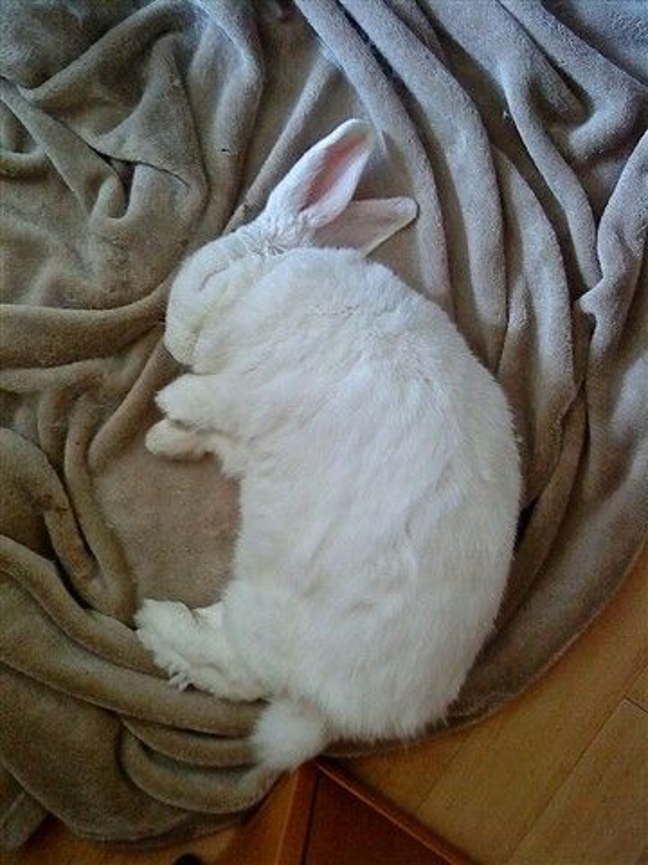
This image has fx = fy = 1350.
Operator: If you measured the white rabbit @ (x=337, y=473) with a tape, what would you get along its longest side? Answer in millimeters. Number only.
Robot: 380
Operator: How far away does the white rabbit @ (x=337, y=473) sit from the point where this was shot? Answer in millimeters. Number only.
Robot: 864
